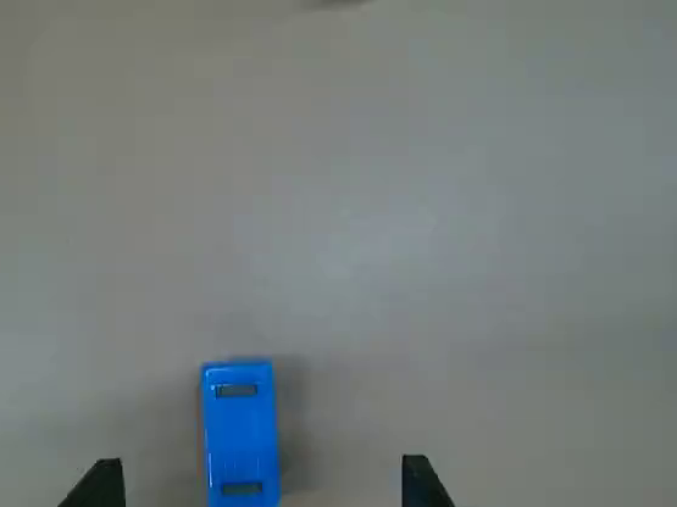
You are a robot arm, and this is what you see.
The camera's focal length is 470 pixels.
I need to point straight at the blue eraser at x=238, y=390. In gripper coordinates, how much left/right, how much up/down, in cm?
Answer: Aligning the claw with the blue eraser at x=238, y=390 in the tool frame takes 3.2 cm left and 3.7 cm down.
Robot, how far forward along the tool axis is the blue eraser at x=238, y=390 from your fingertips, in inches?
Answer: The forward distance from the fingertips along the approach axis to the blue eraser at x=238, y=390 is 7.3 in.
